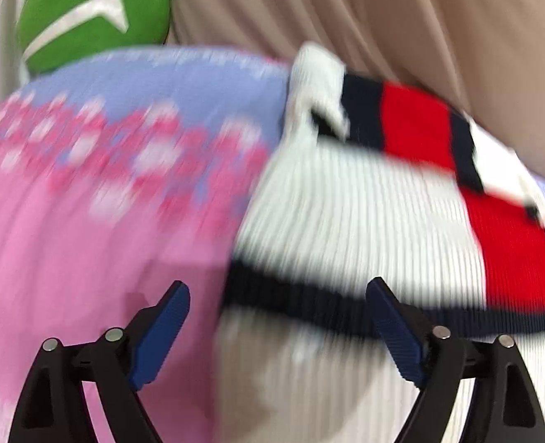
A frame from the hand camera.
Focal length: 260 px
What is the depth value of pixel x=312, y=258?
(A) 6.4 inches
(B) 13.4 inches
(A) 6.4 inches
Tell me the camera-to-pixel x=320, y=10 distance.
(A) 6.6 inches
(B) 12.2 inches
(B) 12.2 inches
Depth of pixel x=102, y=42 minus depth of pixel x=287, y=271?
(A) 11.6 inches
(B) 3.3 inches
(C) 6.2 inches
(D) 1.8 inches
(C) 6.2 inches
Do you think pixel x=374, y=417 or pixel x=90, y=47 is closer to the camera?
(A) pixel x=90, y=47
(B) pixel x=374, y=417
(B) pixel x=374, y=417
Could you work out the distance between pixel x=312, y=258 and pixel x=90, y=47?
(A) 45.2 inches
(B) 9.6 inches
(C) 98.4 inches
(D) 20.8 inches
(D) 20.8 inches
